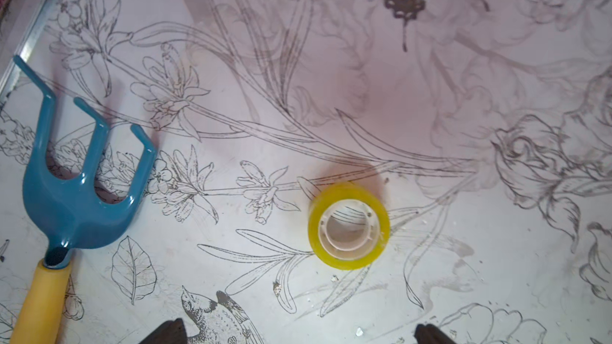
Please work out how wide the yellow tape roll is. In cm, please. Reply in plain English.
The yellow tape roll is approximately 4.8 cm in width.

